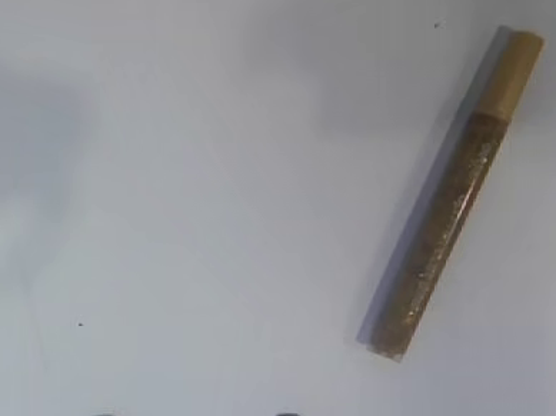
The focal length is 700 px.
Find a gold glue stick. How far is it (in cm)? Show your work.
Location: (453, 196)
Opposite edges: (382, 353), (530, 32)
Apparent size = sqrt((530 - 382)^2 + (353 - 32)^2) = 353 px
Physical size: about 13.0 cm
Depth = focal length * physical size / apparent size = 700 * 13.0 / 353 = 25.8 cm
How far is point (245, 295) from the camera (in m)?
0.273
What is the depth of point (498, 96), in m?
0.262
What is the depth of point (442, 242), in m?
0.267
